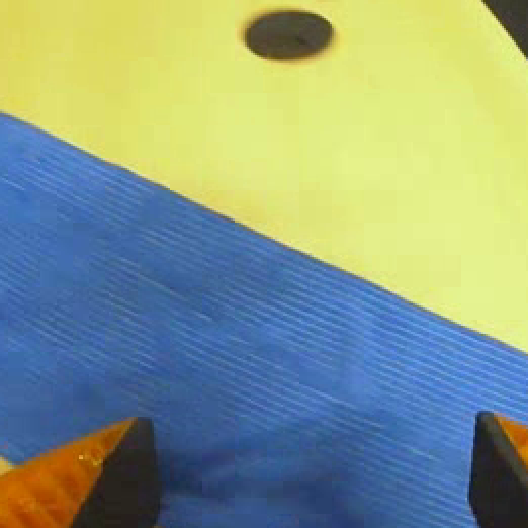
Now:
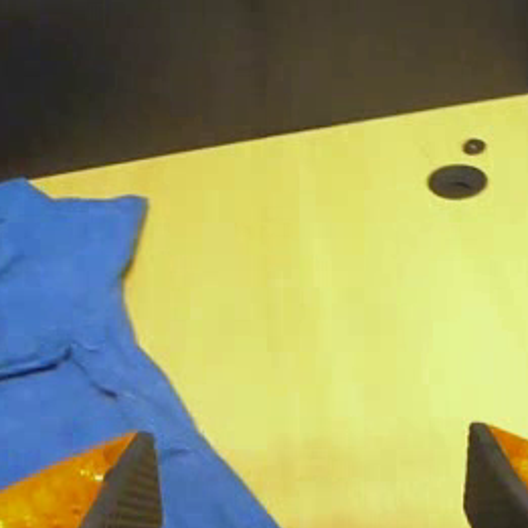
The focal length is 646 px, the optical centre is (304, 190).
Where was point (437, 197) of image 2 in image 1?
[259, 54]
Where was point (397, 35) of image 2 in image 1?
out of view
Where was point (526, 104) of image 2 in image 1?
out of view
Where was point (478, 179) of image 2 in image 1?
[322, 32]
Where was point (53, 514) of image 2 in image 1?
on the gripper
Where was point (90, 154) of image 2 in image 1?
out of view
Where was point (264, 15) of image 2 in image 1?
out of view
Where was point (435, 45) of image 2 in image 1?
out of view
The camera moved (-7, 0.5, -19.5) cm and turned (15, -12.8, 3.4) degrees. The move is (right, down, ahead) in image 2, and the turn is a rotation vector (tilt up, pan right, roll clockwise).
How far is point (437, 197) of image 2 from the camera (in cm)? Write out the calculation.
Same point in image 1: (259, 54)
Lens distortion: too large to triangulate
Depth: about 57.1 cm
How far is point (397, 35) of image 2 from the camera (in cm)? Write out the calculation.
Same point in image 1: out of view, so can't triangulate
Depth: about 63.3 cm
